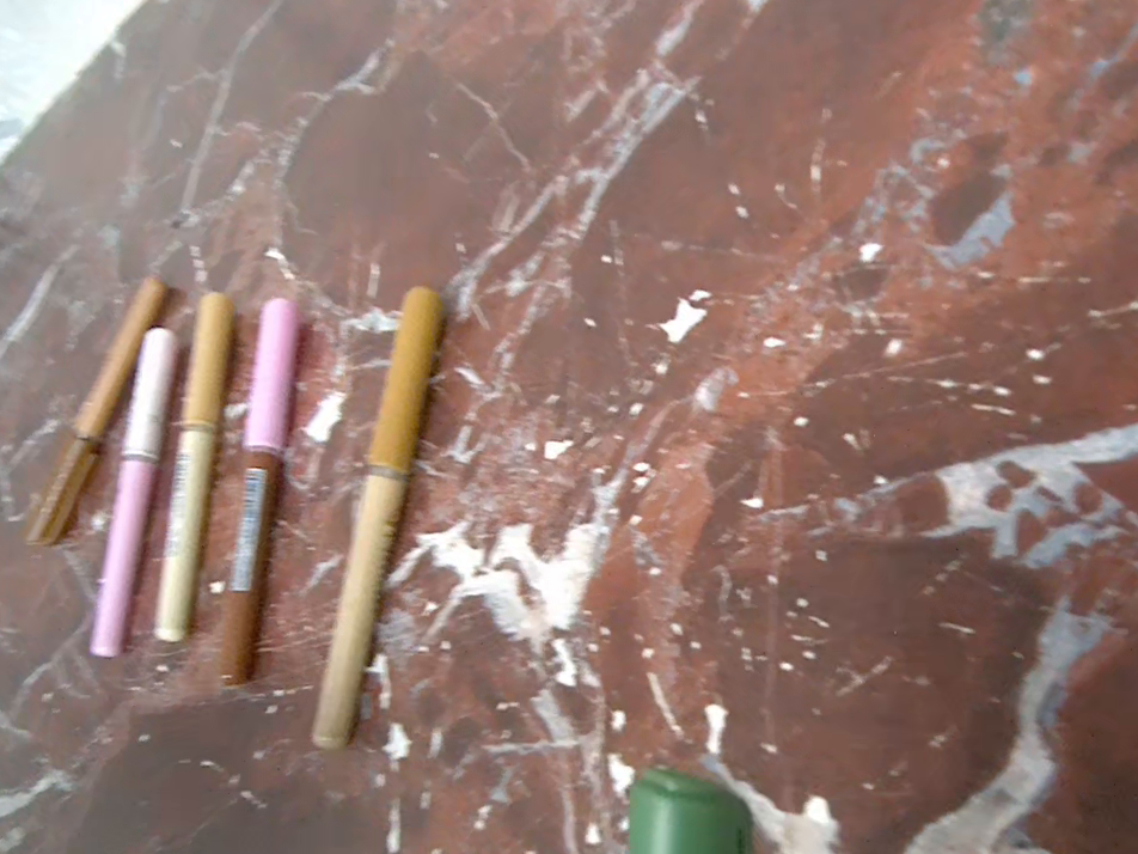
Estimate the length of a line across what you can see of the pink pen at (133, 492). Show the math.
Real span: about 14.0 cm
Edges: (106, 656), (162, 328)
Span in the image = sqrt((162 - 106)^2 + (656 - 328)^2) = 333 px
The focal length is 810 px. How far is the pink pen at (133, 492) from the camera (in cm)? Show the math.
Depth = focal length * real span / span in the image = 810 * 14.0 / 333 = 34.1 cm
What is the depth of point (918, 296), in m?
0.181
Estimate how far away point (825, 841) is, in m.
0.165
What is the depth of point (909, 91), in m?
0.195
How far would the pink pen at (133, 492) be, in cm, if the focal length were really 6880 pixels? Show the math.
Depth = focal length * real span / span in the image = 6880 * 14.0 / 333 = 289.2 cm
